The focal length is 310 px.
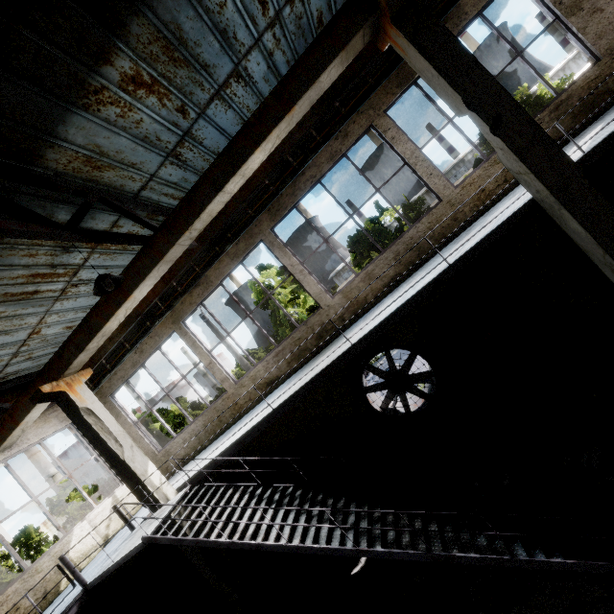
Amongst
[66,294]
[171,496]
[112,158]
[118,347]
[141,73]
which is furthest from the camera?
[118,347]

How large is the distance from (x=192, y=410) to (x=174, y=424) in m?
3.04

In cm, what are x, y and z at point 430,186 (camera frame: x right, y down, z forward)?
(308, -300, 766)

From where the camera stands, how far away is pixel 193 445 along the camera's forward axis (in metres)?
10.3

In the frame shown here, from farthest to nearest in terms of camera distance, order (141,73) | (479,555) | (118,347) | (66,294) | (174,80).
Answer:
(118,347) > (66,294) > (174,80) > (141,73) > (479,555)

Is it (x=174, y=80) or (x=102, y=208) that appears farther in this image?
(x=102, y=208)

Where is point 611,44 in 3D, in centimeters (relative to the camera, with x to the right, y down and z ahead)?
(642, -553, 647)

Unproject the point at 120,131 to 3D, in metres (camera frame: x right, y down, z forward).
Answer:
(-3.22, -3.02, 5.30)

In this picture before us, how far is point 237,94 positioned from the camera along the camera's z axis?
6.48m

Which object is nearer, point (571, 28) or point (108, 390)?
point (571, 28)

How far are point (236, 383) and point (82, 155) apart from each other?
686 cm

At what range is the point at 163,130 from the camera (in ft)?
19.4

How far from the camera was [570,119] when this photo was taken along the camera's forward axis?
6.81 metres

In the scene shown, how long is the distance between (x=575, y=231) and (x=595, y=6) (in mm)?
5753

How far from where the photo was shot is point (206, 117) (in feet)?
21.0

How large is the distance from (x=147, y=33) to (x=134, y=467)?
27.0ft

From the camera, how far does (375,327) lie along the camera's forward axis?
5.92 meters

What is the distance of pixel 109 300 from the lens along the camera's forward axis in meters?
6.44

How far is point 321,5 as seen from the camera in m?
6.18

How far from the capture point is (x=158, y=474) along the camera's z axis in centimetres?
737

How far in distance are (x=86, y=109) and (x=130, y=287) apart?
121 inches

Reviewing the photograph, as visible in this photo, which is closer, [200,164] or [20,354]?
[200,164]

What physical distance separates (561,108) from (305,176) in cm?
593
